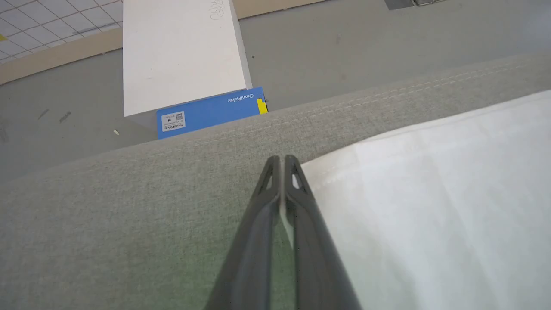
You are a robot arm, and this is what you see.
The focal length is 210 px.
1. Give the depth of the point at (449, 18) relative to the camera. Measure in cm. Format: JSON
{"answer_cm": 54.9}
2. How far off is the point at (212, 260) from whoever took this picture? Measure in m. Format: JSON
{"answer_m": 0.112}
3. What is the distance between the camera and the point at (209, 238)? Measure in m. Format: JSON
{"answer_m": 0.116}
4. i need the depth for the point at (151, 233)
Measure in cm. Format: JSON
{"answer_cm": 12.0}
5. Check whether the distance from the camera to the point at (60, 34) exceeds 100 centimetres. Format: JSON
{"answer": false}
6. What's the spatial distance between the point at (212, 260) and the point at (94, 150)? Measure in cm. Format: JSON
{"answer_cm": 60.1}
